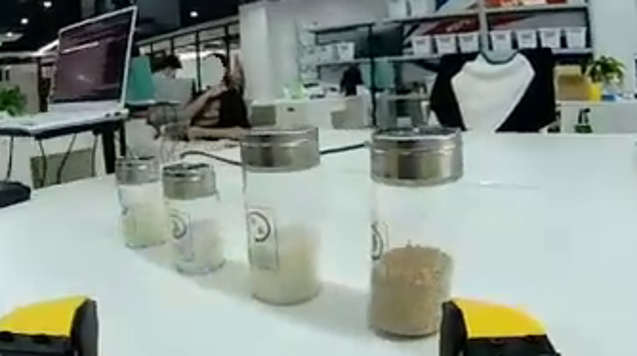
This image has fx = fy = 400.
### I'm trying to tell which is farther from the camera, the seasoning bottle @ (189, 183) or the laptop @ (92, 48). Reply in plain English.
Farther: the laptop

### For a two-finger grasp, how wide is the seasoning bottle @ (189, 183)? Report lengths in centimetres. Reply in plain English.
It measures about 4.5 cm.

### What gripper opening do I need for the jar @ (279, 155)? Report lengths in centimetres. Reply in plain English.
Around 4.6 cm, I'd say.

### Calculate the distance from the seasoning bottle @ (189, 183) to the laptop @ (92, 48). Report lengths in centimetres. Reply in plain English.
Around 77.6 cm, point to point.

